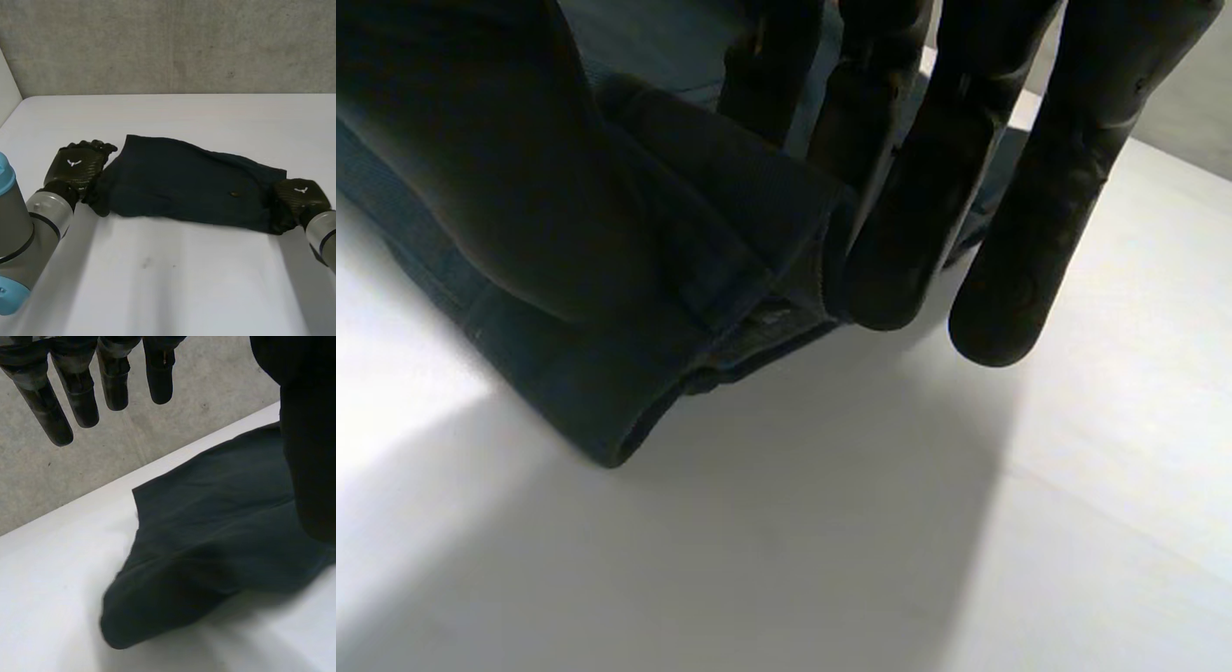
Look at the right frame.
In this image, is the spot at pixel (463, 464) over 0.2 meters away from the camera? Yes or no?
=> No
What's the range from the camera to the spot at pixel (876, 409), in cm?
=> Roughly 15.5 centimeters
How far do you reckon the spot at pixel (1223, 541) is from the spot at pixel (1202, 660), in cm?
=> Roughly 3.9 centimeters
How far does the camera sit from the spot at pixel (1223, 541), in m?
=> Roughly 0.156 meters
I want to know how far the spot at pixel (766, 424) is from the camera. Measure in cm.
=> Roughly 14.0 centimeters
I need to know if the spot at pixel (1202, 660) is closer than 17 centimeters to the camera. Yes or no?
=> Yes
